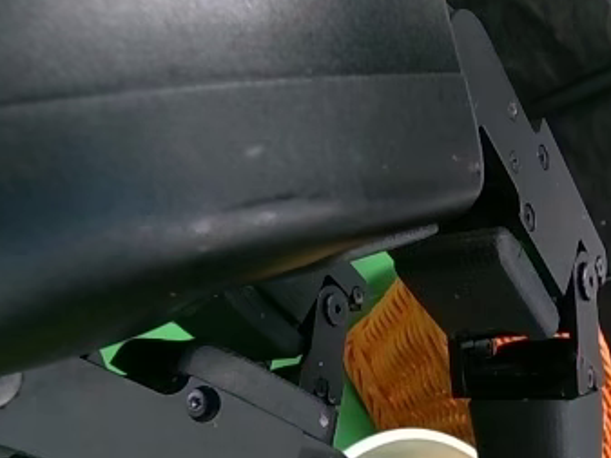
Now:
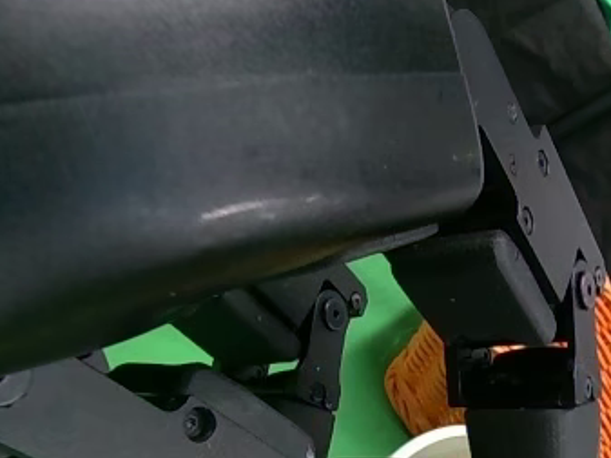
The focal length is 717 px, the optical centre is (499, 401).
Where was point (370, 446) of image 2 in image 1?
hidden
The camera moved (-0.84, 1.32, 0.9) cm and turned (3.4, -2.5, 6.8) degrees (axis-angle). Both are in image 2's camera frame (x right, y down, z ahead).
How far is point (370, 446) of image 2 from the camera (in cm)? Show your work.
Same point in image 1: hidden, so can't triangulate
Depth ~ 35.9 cm
